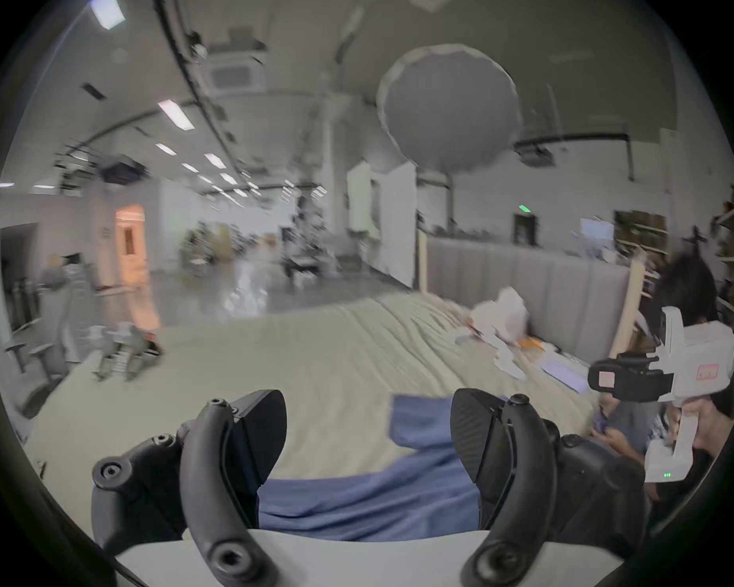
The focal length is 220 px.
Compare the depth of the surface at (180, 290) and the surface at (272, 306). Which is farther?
The surface at (180, 290) sits farther back.
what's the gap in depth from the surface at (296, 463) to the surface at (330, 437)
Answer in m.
0.072 metres farther.
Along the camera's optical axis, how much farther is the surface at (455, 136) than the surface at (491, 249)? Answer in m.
Estimated 0.141 metres.
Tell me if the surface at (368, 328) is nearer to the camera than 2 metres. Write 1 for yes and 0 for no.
1
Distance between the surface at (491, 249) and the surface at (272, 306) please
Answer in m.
Approximately 2.607 metres.
